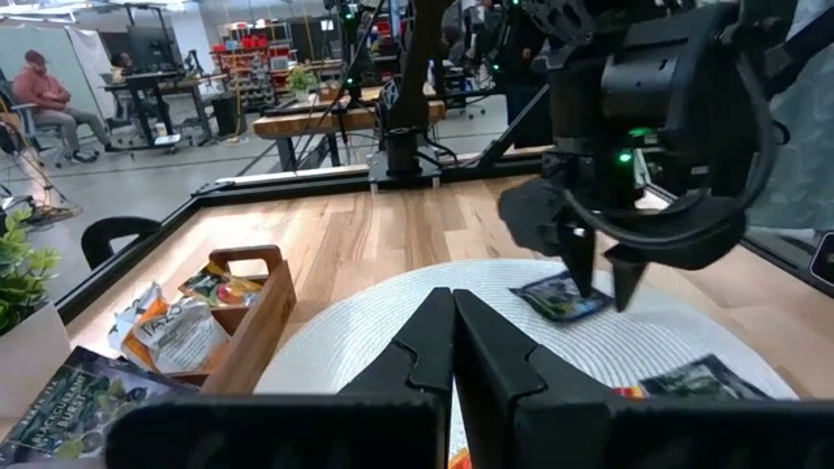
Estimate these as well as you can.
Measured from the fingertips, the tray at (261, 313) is 27.1 centimetres away.
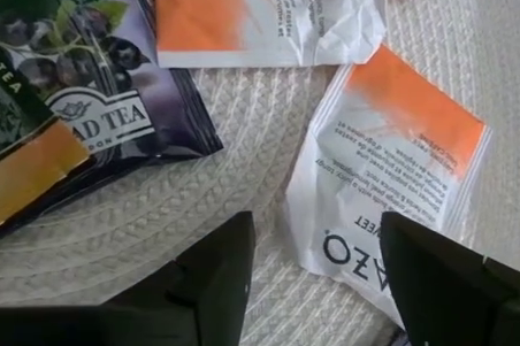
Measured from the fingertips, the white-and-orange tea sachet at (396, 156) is 4.0 centimetres away.
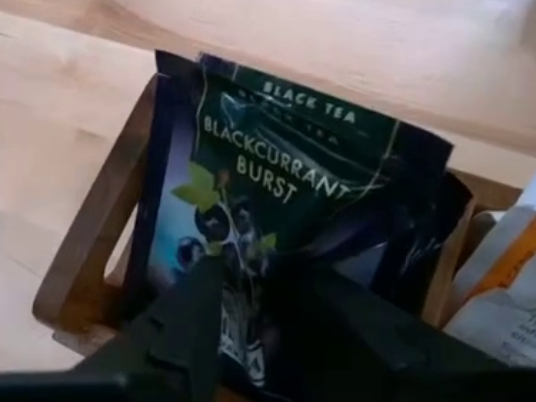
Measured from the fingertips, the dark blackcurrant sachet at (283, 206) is 2.2 centimetres away.
